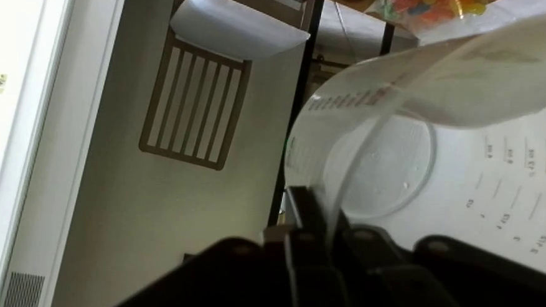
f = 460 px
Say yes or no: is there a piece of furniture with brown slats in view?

Yes, a piece of furniture with brown slats is in view.

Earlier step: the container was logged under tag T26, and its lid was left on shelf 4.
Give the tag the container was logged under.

The container was logged under tag T26.

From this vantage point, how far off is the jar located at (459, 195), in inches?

8.2

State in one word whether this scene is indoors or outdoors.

Indoors

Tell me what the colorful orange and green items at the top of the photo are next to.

They are next to the large translucent container.

